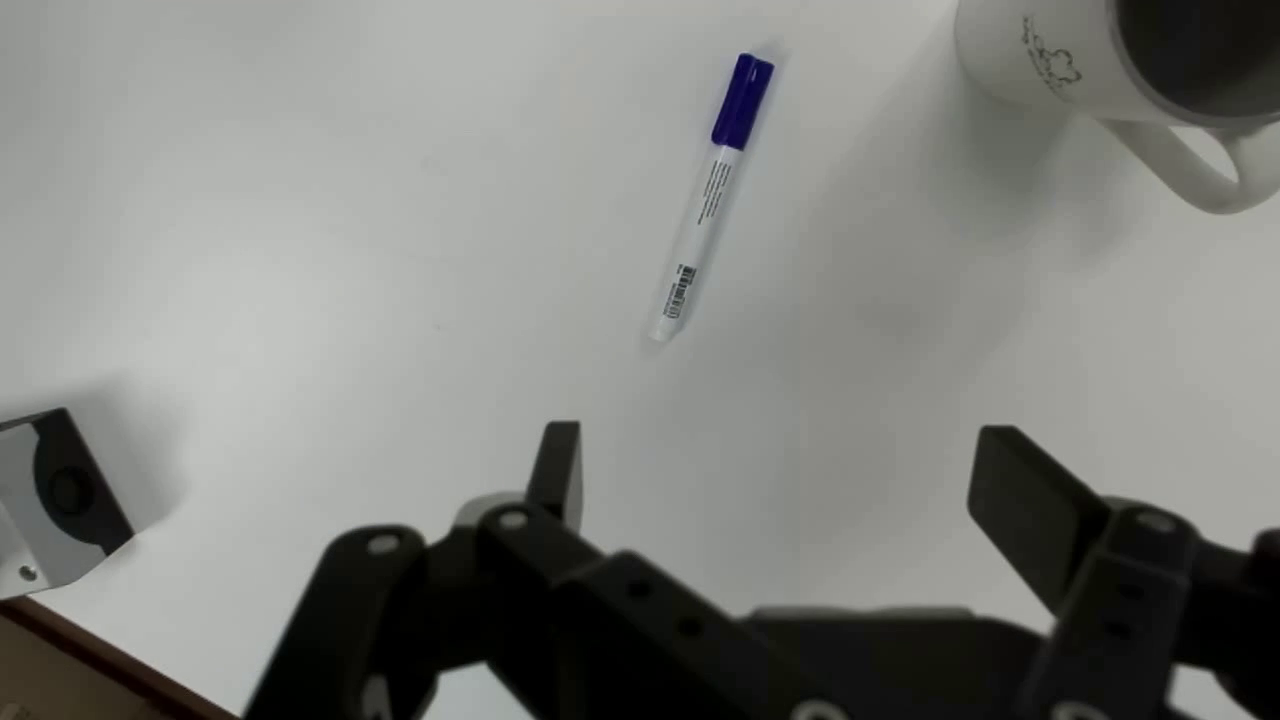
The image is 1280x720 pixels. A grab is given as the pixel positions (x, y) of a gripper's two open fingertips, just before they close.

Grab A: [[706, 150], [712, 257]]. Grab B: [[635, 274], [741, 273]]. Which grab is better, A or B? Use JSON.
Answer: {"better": "B", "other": "too_narrow"}

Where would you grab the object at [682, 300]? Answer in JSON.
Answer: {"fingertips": [[656, 201], [762, 208]]}

